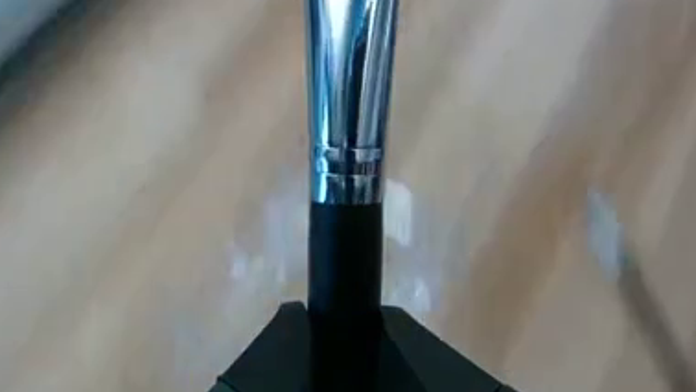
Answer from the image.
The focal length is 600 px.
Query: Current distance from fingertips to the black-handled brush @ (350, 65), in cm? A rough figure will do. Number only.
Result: 5
